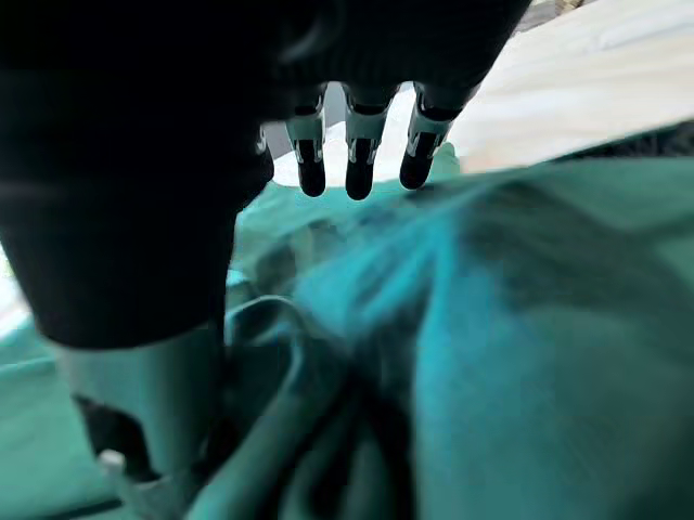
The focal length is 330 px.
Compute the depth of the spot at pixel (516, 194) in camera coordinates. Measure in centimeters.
Around 12.2 centimeters.
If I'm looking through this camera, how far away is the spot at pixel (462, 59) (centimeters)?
Estimated at 6.3 centimeters.
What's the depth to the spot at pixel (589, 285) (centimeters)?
Roughly 9.3 centimeters from the viewpoint.
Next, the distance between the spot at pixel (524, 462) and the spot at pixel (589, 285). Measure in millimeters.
Around 54 millimeters, point to point.
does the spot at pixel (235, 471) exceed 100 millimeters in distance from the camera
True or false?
false
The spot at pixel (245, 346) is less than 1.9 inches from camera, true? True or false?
false
